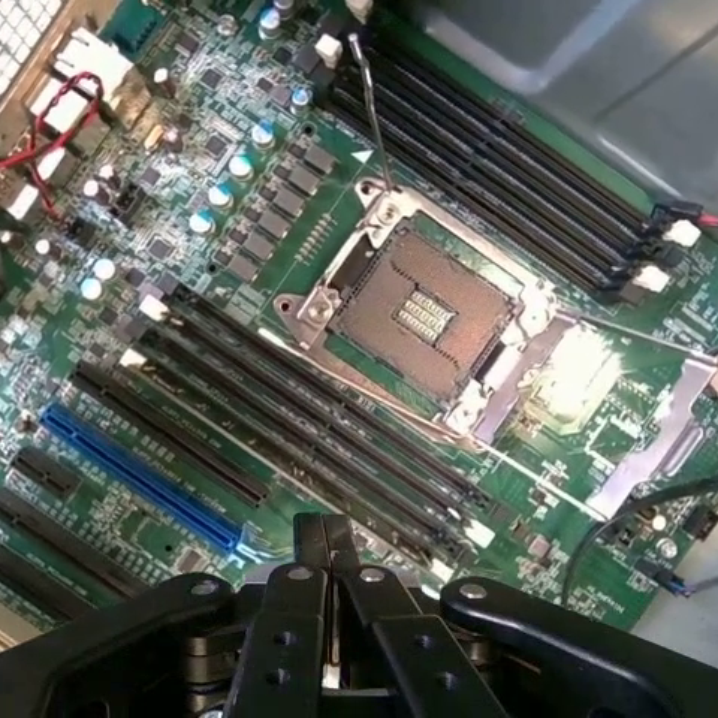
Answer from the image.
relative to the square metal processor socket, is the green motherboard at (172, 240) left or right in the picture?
Left
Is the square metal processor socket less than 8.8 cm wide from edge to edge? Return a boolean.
True
